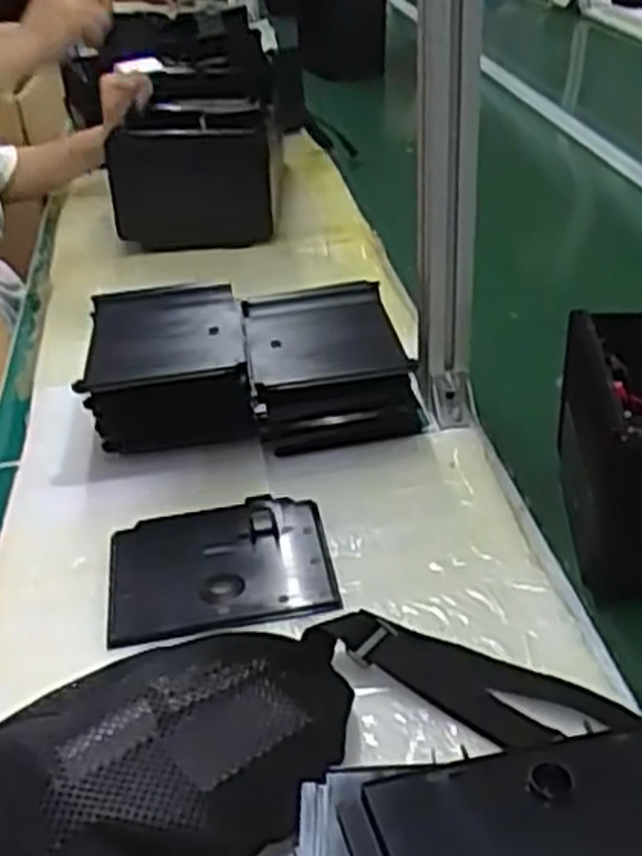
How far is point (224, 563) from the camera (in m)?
0.701
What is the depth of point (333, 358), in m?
0.860
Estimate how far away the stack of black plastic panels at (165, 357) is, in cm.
85.7
